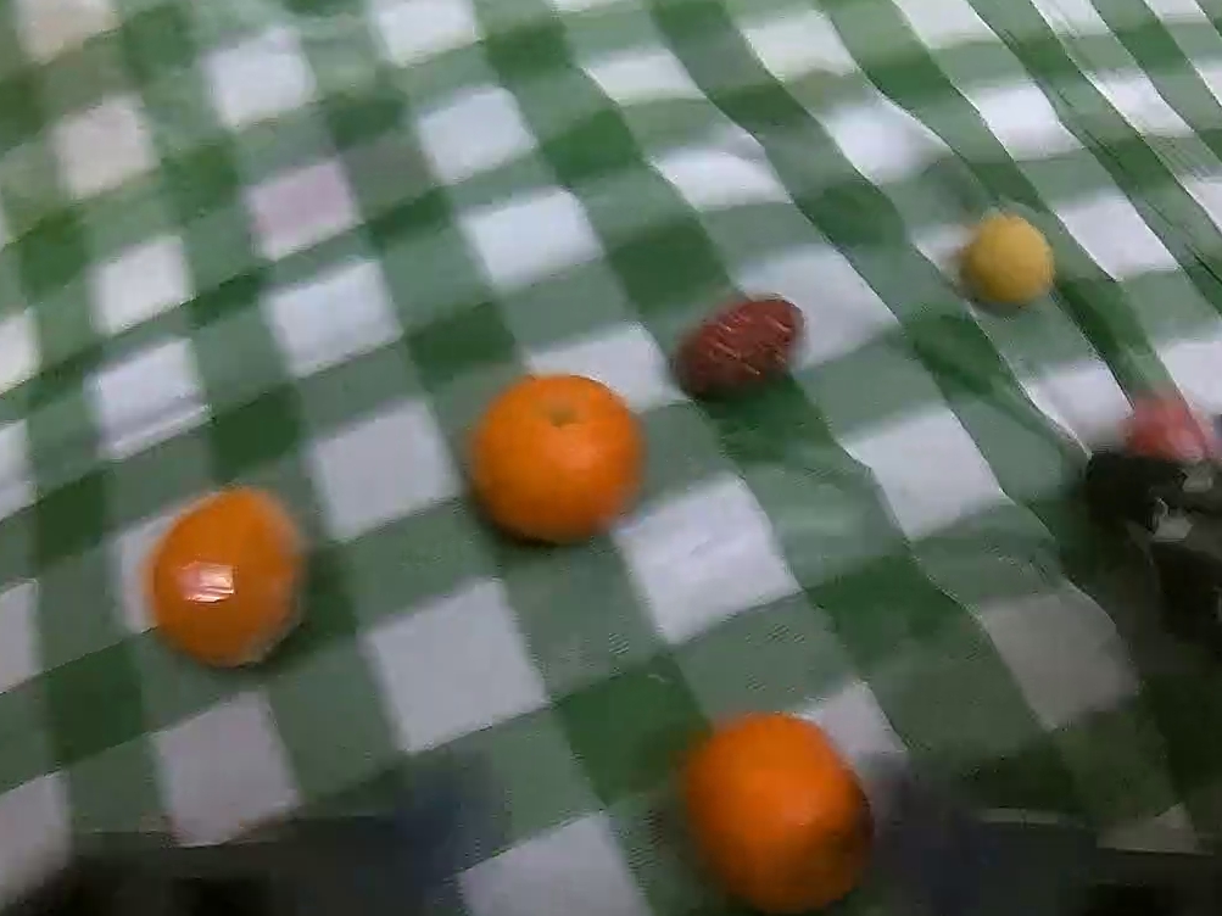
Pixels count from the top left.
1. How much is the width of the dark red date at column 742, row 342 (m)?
0.022 meters wide.
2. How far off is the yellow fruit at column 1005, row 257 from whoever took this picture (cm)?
That's 22.8 centimeters.
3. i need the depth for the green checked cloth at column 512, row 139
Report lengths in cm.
Approximately 26.7 centimeters.
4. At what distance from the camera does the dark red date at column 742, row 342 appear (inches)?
Roughly 8.4 inches.
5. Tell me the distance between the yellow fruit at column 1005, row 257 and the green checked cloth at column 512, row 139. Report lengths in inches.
Around 6.2 inches, point to point.
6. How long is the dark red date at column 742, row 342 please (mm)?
That's around 35 millimeters.
